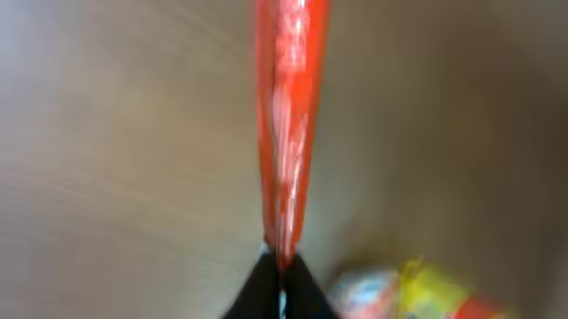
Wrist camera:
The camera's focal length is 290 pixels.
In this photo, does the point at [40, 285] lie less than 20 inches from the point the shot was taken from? Yes.
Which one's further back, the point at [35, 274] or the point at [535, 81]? point at [535, 81]
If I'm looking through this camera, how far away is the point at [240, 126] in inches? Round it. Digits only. 10
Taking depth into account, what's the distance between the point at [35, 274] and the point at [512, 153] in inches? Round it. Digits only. 23
